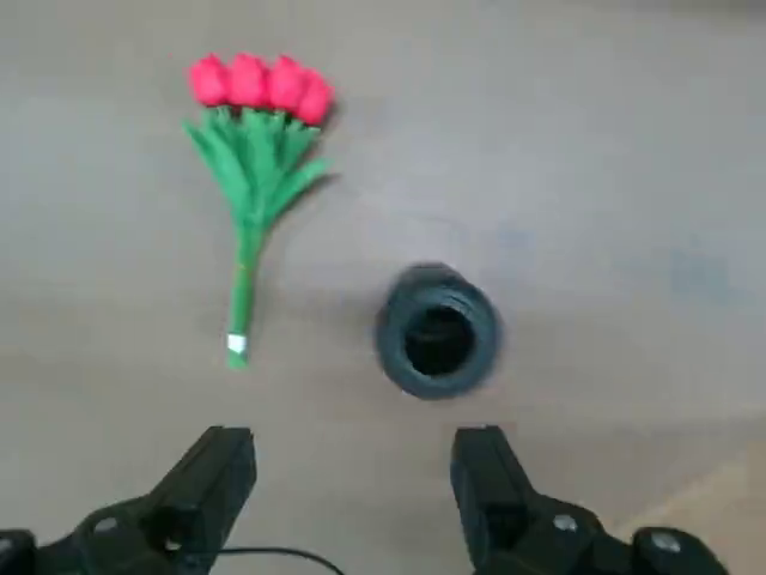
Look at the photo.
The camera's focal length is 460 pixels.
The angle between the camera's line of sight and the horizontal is 83°.
